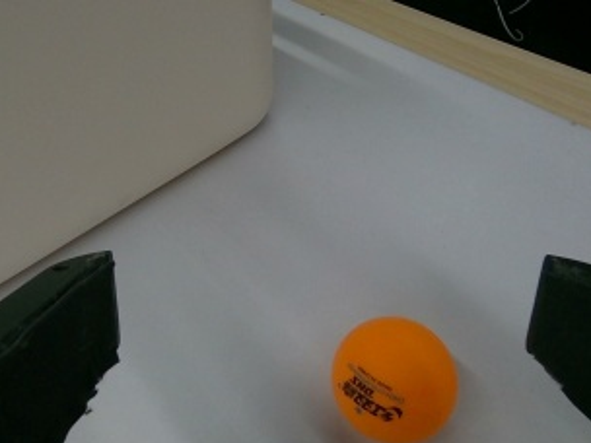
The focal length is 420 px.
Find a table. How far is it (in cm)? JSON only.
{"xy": [411, 195], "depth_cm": 21.6}
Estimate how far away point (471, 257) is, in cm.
19.1
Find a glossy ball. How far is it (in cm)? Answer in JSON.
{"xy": [393, 379], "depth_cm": 12.2}
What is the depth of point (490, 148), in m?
0.234
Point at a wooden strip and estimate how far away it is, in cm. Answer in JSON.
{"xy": [527, 82], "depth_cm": 29.8}
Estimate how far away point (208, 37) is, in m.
0.177
